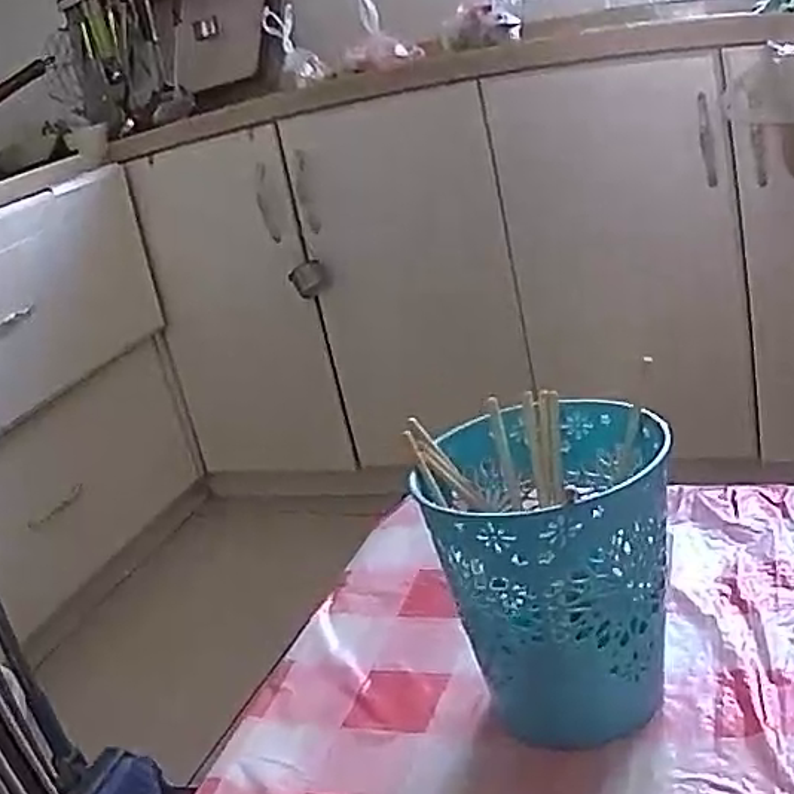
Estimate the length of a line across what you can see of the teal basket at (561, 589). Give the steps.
True size ≈ 11.3 cm
Opposite edges: (461, 619), (669, 540)
Apparent size = √((669 − 461)² + (619 − 540)²) = 222 px
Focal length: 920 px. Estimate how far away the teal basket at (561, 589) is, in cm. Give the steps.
Depth = focal length × true size / apparent size = 920 × 11.3 / 222 = 46.8 cm
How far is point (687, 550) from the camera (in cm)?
64.7
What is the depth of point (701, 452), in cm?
151.0
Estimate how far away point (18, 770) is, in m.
0.612
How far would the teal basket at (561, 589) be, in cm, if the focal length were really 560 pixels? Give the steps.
Depth = focal length × true size / apparent size = 560 × 11.3 / 222 = 28.5 cm
